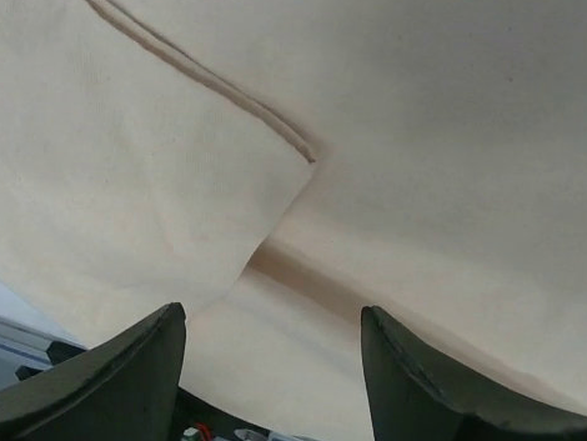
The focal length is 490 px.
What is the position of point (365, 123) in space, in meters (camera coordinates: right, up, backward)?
(0.025, 0.034, -0.175)

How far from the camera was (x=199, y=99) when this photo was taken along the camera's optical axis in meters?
0.19

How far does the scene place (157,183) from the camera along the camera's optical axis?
22.7 centimetres

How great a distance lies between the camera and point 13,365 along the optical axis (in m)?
0.47

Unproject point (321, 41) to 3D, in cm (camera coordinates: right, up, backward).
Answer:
(0.9, 5.6, -15.9)

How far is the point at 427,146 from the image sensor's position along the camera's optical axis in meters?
0.17

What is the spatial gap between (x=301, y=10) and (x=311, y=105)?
0.03 metres

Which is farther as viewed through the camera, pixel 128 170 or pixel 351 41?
pixel 128 170

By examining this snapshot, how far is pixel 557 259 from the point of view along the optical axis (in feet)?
0.63

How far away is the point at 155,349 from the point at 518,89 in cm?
12.8

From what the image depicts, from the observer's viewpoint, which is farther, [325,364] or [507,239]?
[325,364]

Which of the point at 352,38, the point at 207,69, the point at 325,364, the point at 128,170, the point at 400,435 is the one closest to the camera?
the point at 400,435

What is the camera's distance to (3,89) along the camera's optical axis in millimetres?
213

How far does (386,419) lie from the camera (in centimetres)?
10.9

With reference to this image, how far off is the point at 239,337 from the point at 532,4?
0.24m

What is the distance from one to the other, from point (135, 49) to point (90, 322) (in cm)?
23.6

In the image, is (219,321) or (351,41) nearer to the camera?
(351,41)

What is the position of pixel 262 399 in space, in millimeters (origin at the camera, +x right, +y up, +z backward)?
(-23, -135, -361)

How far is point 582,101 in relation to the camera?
0.15m

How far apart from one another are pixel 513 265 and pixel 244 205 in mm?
117

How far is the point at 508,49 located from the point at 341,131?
60 millimetres

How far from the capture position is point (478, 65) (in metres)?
0.15

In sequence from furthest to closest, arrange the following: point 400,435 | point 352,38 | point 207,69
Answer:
point 207,69 → point 352,38 → point 400,435
